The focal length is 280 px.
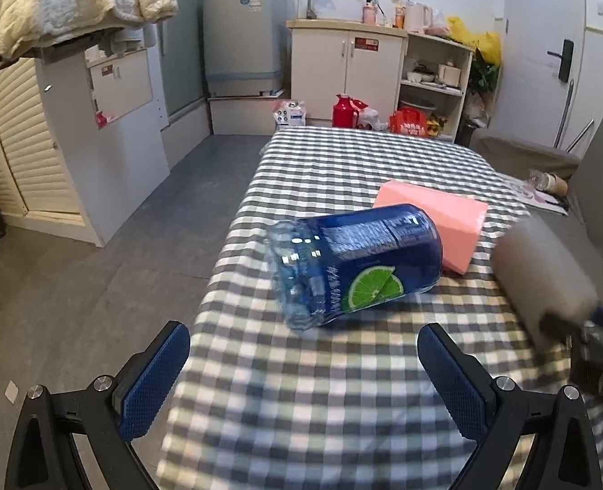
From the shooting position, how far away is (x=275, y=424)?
139 mm

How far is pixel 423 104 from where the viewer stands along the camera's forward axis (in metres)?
1.67

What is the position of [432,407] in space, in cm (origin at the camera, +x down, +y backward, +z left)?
(10.5, -14.2, -8.4)

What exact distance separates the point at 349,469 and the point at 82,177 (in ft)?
3.81

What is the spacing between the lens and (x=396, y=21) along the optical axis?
1.36 meters

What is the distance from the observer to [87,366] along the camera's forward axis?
0.59 m

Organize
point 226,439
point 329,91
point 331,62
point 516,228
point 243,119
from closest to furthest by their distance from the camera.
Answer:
point 226,439, point 516,228, point 331,62, point 329,91, point 243,119

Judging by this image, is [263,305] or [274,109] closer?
[263,305]

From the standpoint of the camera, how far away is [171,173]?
142.5 centimetres

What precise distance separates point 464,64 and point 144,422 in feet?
7.24

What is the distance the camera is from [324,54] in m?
1.46

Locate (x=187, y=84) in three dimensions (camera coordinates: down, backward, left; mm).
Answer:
(-1018, -1440, 724)

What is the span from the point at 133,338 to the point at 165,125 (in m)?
1.16

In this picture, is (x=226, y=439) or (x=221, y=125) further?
(x=221, y=125)

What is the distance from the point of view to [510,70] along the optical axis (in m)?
1.23

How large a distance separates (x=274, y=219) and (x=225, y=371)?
6.25 inches

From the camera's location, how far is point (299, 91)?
1.65 metres
